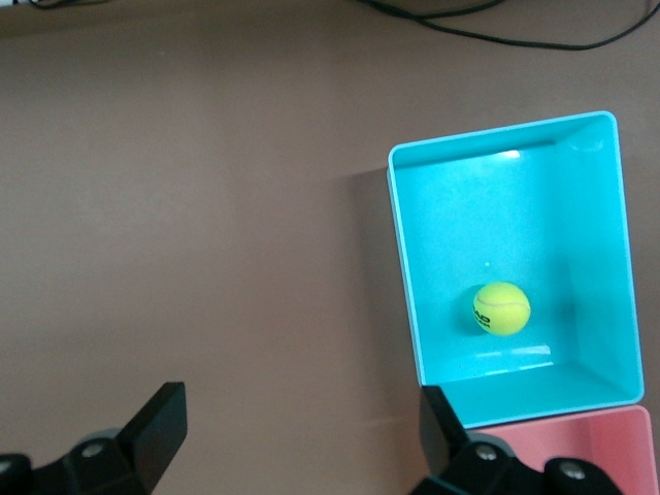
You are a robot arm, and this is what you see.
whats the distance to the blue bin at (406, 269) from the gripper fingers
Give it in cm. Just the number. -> 28.1
